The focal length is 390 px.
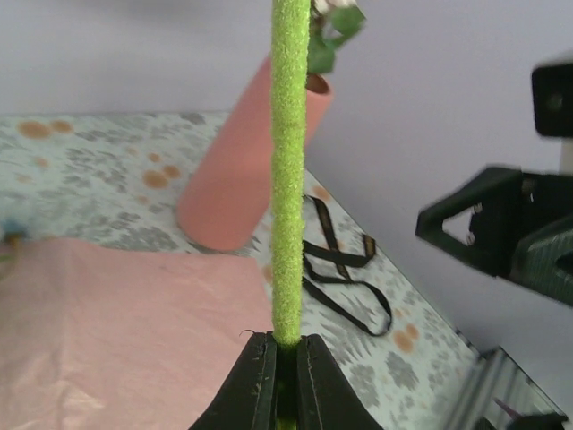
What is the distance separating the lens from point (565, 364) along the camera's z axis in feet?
2.365

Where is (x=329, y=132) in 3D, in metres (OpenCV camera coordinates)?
(0.101, -0.194, 0.912)

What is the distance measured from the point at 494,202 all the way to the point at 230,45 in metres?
0.633

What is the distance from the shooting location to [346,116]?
0.878 metres

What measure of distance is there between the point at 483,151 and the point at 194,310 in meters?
0.589

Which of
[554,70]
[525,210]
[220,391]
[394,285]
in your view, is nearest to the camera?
[220,391]

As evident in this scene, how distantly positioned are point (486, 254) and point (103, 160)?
1.766ft

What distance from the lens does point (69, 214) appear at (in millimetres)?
487

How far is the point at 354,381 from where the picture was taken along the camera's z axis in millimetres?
543

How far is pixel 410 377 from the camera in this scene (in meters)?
0.605

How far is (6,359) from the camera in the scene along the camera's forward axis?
346 mm

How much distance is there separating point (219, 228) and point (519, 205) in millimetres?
384

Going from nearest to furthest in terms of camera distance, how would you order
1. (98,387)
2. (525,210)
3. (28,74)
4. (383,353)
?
(525,210) → (98,387) → (28,74) → (383,353)

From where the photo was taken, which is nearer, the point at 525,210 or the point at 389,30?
the point at 525,210

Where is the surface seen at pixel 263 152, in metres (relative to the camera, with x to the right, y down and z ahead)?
(-0.028, -0.074, 0.462)

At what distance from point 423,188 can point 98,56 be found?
639 millimetres

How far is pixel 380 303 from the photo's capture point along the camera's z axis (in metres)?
0.689

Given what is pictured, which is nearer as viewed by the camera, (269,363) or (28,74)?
(269,363)

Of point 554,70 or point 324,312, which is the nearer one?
point 554,70

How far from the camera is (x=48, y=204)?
481 mm

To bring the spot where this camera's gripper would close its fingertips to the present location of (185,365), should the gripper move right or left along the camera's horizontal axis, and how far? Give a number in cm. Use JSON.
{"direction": "left", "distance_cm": 11.4}

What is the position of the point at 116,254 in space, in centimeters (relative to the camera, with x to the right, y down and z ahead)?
(-21.3, 5.0, 48.2)

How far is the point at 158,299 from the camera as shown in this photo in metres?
0.470

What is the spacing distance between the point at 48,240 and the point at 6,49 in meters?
0.256

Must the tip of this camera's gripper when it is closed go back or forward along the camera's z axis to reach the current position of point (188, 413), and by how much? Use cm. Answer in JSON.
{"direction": "forward", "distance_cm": 30.4}

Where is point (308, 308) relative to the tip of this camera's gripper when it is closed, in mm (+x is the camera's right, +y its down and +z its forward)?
(33, 108, 497)

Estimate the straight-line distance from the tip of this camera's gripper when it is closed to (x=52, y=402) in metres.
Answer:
0.354
